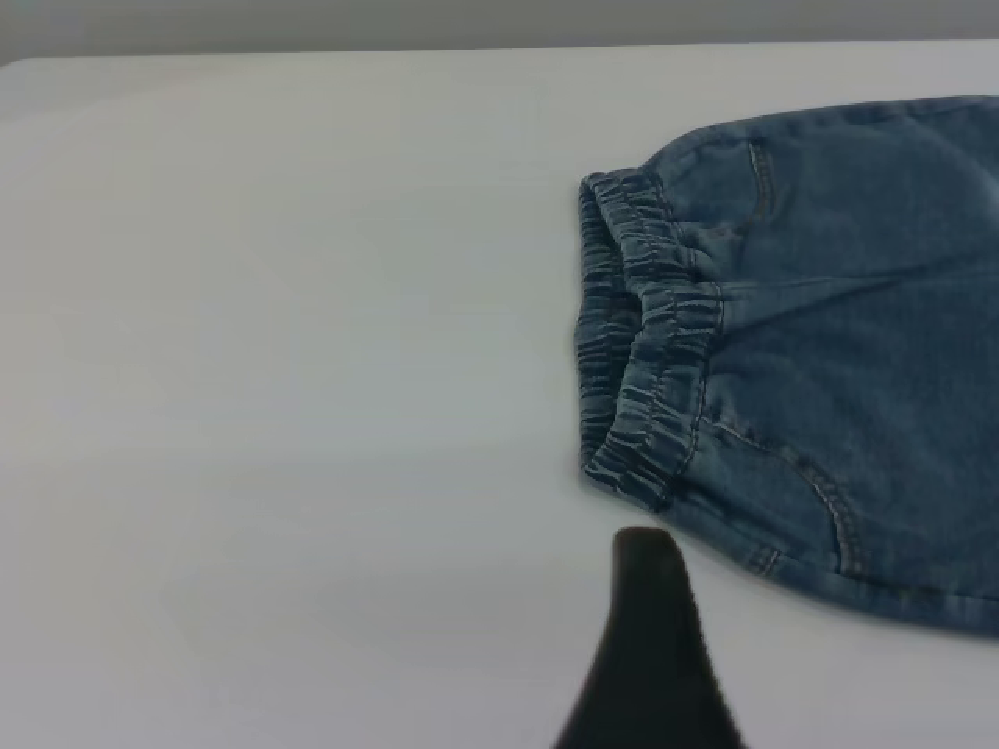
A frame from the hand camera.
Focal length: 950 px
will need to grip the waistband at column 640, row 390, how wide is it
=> 7.5 centimetres wide.
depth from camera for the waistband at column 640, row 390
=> The waistband at column 640, row 390 sits about 49.6 centimetres away.
